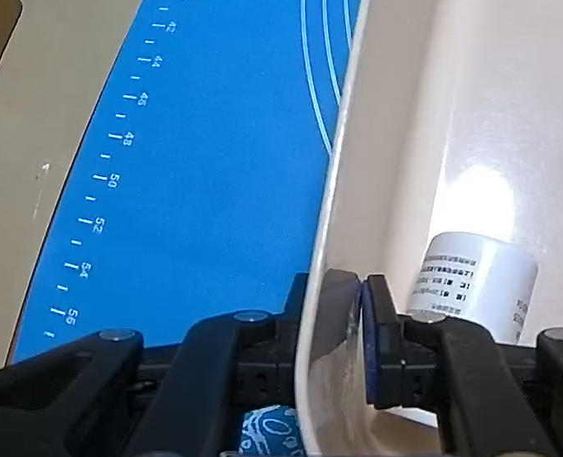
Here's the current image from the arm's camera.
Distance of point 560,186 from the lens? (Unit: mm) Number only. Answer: 217
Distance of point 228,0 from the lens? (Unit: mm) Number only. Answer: 271
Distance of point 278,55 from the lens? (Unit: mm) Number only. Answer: 258
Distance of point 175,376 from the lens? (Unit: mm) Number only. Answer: 85
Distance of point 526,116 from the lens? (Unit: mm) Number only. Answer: 229
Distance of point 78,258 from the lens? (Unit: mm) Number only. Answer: 240
